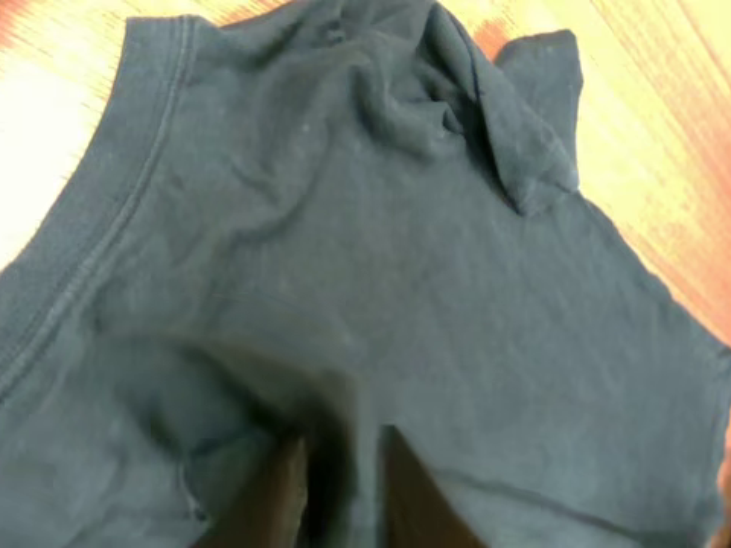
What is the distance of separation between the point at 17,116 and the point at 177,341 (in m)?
0.087

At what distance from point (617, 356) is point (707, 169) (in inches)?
8.93

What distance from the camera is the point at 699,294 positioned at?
43.8 centimetres

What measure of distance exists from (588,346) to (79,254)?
0.986 feet

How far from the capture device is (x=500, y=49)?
0.946 ft

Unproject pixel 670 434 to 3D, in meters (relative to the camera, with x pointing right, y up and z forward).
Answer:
(0.240, -0.127, 0.395)

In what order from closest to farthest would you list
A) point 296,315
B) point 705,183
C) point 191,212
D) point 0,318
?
point 0,318, point 191,212, point 296,315, point 705,183

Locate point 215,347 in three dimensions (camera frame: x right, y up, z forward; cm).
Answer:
(-5.5, -2.7, 17.9)

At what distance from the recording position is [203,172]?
0.590ft

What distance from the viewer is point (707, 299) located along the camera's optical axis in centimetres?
44.6

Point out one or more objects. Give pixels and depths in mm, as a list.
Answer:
- ribbed collar (40,305): 145 mm

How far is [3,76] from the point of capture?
14.5cm

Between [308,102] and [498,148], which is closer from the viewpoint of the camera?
[308,102]

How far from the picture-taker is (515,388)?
0.932 feet

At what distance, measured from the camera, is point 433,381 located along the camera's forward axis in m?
0.246

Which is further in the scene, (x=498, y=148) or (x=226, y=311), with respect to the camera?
(x=498, y=148)

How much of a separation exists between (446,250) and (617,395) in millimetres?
190

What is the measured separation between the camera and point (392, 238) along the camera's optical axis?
23.4 cm
